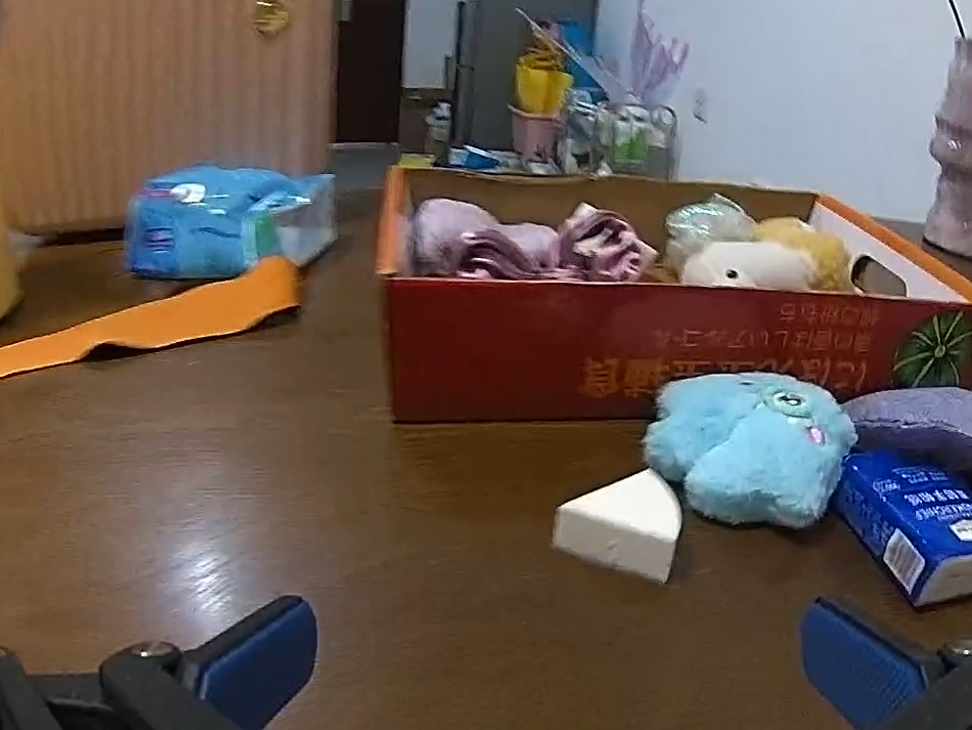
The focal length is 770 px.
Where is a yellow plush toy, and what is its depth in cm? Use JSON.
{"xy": [829, 256], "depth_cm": 47.4}
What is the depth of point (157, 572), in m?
0.24
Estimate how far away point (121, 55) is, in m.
0.47
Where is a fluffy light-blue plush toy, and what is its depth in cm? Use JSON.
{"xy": [755, 445], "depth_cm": 29.9}
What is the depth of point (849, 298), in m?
0.35
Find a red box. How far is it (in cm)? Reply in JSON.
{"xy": [471, 348], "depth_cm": 33.1}
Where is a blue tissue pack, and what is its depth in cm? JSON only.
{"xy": [914, 515], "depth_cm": 27.1}
